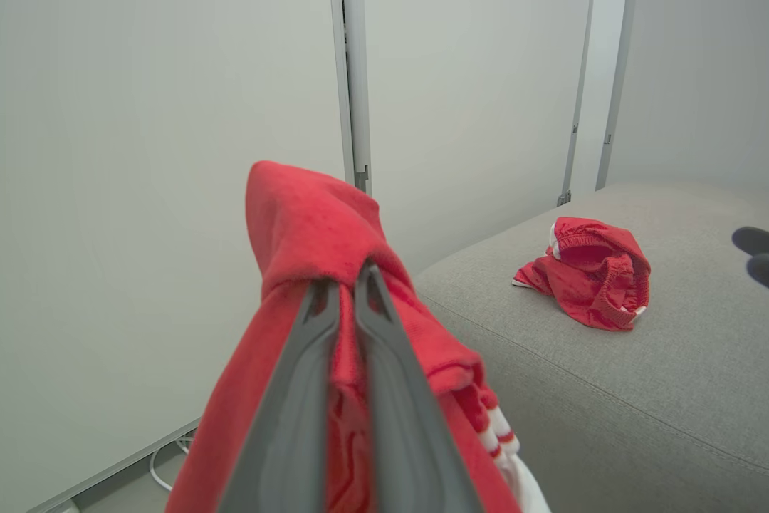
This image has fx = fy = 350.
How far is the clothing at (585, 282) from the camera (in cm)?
44.3
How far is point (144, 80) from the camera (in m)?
0.505
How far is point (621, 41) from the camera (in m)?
1.080
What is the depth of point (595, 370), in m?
0.390
